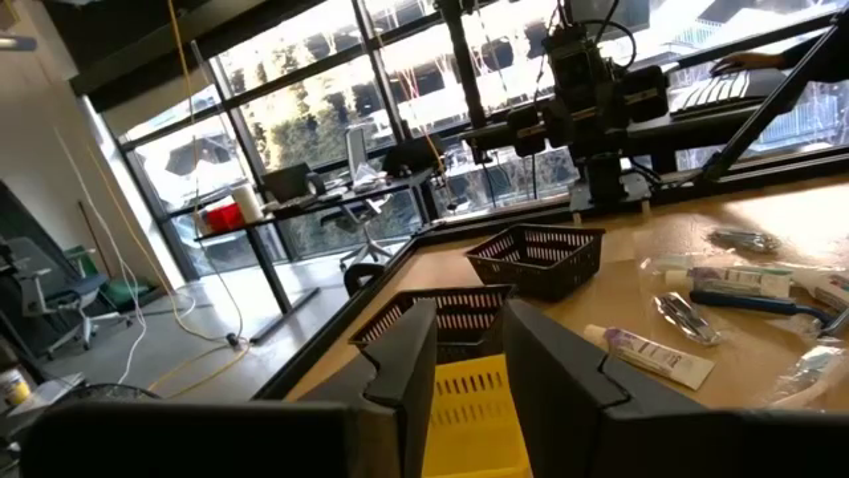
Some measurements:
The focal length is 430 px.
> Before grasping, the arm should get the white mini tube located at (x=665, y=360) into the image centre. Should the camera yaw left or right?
Right.
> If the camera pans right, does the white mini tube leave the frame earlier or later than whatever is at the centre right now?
Later.
